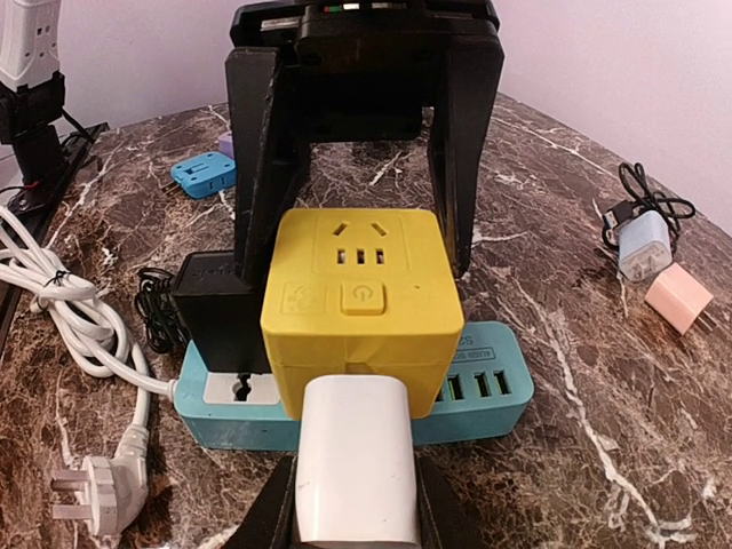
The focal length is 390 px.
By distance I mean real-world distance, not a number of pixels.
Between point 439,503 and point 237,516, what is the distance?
0.373ft

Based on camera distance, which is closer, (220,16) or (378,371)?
(378,371)

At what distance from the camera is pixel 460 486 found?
153 millimetres

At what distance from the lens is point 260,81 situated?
11.3 centimetres

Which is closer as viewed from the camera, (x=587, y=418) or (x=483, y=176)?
(x=587, y=418)

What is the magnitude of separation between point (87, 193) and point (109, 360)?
0.282 metres

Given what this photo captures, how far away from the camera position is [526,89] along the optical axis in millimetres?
621

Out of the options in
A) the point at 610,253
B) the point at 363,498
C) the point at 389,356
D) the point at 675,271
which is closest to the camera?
the point at 363,498

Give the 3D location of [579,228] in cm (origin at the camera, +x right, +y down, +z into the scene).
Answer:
(19.8, -4.2, 30.7)

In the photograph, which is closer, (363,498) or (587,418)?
(363,498)

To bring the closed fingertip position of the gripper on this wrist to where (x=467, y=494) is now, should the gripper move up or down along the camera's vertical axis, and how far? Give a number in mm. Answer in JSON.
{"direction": "down", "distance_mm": 44}

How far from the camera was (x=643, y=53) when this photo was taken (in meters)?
0.380

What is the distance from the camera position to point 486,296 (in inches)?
9.57

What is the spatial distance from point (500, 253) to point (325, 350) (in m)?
0.208

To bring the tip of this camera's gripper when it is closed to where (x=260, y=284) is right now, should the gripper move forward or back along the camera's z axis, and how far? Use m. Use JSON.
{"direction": "forward", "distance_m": 0.036}

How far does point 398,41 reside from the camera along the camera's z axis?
0.115 metres

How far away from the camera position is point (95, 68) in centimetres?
49.9

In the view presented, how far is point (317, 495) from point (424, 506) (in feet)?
0.072

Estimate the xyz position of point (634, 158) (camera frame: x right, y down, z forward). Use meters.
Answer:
(0.406, -0.171, 0.455)

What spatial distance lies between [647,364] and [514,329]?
96 mm

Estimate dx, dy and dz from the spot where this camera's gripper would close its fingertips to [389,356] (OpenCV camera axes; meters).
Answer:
(0.010, -0.029, 0.019)

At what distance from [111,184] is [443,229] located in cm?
39.4

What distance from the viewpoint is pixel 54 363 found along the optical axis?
194 mm

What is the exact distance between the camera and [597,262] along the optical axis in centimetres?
27.2

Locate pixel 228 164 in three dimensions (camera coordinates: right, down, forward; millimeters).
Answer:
(-123, -108, 355)

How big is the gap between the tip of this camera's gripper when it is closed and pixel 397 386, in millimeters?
27

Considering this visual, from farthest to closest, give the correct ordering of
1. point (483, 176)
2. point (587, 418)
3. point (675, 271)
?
point (483, 176) > point (675, 271) > point (587, 418)
